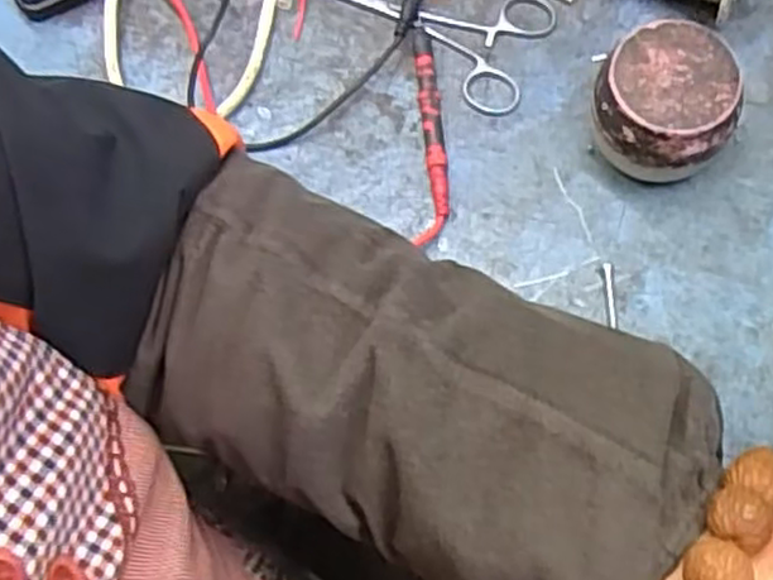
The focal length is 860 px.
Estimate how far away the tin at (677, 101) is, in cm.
39.0
